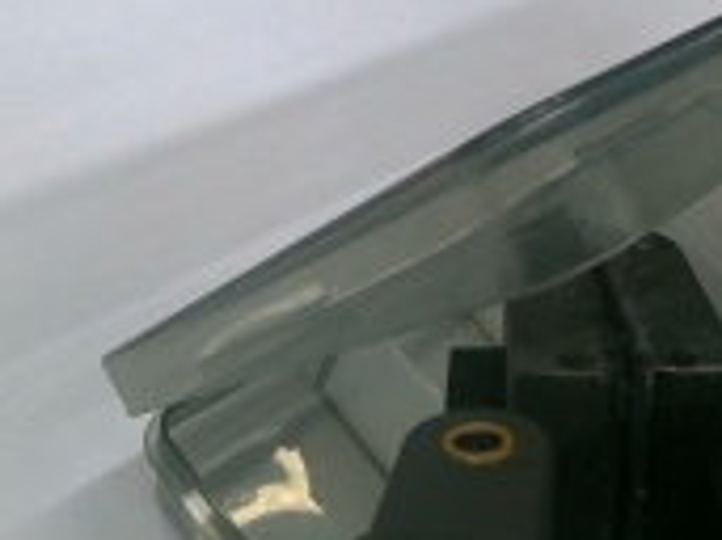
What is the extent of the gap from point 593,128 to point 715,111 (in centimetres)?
1.6

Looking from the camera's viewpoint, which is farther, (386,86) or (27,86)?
(386,86)

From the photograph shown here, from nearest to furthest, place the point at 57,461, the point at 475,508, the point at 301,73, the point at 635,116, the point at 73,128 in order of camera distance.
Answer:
the point at 475,508 → the point at 635,116 → the point at 57,461 → the point at 73,128 → the point at 301,73

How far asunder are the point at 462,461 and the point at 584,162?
3.6cm

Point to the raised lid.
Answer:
(546,179)

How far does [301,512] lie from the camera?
0.214 metres

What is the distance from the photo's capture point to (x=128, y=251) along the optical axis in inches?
9.50

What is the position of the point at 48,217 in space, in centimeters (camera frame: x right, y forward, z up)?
(-7.6, 24.1, 1.3)

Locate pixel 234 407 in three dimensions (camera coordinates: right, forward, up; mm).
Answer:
(-29, 223, -33)

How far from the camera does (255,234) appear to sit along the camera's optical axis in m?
0.252

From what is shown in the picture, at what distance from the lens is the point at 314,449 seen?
0.223 metres

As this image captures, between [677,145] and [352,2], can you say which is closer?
[677,145]

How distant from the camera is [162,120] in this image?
0.870ft

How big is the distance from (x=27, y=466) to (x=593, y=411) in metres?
0.160

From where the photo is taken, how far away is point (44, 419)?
0.701ft

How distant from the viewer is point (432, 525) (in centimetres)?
6.6

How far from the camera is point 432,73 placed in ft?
0.990
